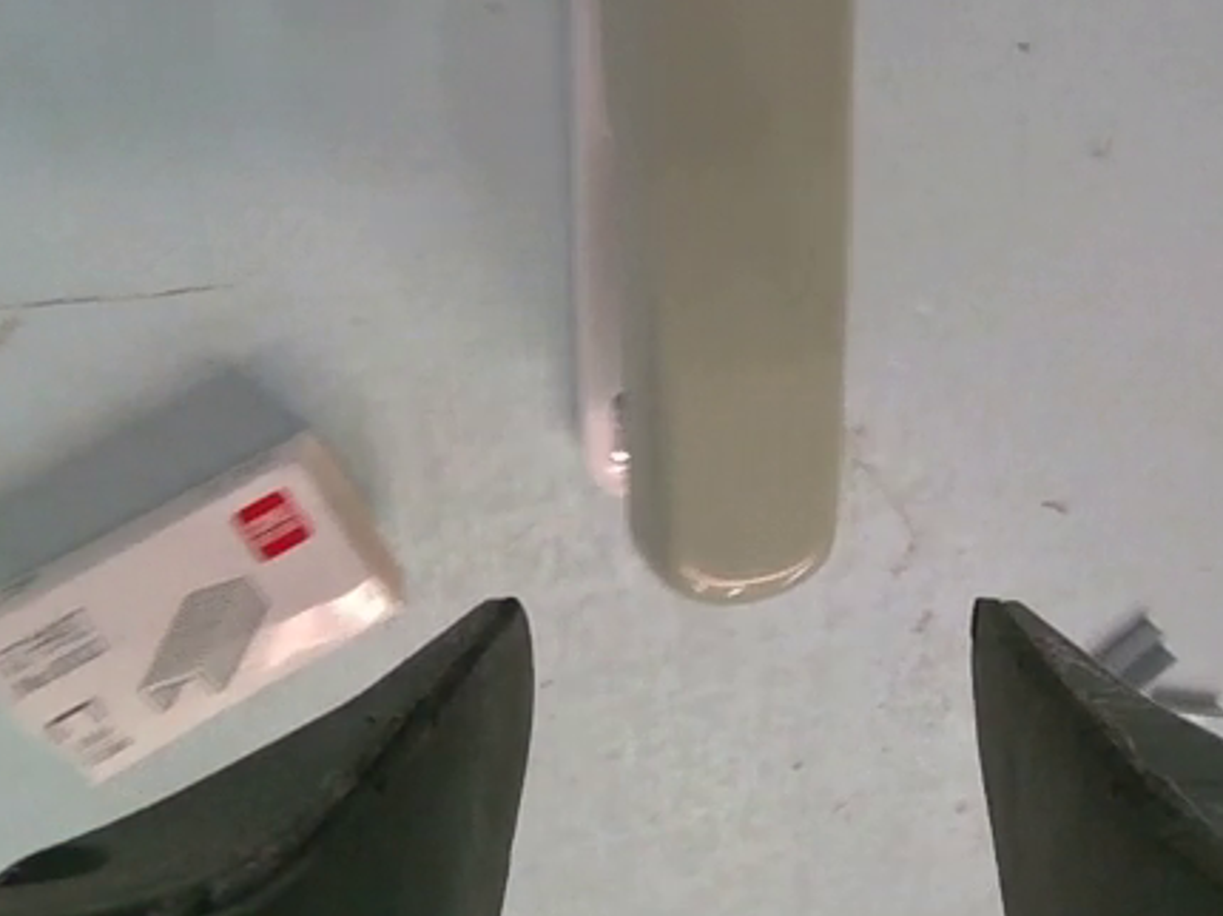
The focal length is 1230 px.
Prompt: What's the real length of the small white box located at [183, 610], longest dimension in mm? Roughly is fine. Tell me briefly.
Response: About 56 millimetres, I think.

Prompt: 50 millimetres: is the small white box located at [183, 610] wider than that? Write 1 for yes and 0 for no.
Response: 0

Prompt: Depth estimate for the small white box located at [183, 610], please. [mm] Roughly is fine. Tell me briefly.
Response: It's 176 millimetres away.

